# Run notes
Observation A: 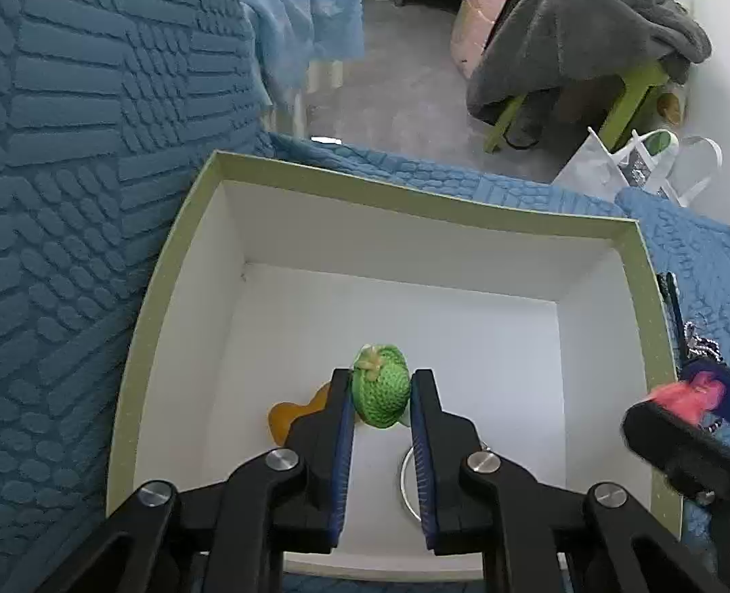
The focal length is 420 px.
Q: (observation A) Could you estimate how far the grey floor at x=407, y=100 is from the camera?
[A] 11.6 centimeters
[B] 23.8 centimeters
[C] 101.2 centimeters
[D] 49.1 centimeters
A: C
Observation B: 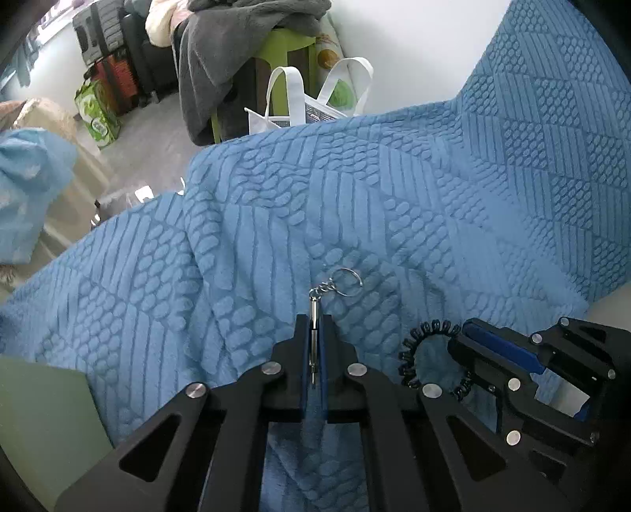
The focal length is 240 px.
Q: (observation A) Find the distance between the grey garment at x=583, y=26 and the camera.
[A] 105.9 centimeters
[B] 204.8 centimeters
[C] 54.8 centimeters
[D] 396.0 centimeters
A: C
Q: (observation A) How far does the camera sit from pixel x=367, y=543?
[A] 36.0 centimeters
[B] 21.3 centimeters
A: B
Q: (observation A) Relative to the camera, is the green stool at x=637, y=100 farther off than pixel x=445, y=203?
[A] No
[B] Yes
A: B
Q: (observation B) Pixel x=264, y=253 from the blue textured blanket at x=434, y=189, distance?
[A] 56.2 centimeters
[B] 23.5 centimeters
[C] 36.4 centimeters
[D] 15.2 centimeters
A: D
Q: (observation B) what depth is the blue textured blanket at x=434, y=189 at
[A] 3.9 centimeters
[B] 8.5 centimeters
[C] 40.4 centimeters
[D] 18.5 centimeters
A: D
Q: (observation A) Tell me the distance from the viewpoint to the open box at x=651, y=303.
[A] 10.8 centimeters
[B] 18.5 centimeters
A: B
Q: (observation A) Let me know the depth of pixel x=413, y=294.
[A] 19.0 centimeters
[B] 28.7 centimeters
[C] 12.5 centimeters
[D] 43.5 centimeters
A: B
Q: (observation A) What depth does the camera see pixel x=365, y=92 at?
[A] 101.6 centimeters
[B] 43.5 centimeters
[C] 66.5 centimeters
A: A
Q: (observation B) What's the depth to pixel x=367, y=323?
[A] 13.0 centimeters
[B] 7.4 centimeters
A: A
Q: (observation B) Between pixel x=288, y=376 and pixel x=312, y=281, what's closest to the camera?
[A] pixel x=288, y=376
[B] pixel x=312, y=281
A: A
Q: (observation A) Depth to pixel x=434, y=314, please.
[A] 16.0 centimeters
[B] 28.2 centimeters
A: B
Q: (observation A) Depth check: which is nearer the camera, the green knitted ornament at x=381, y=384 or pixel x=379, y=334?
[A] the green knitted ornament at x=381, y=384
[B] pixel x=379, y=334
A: A
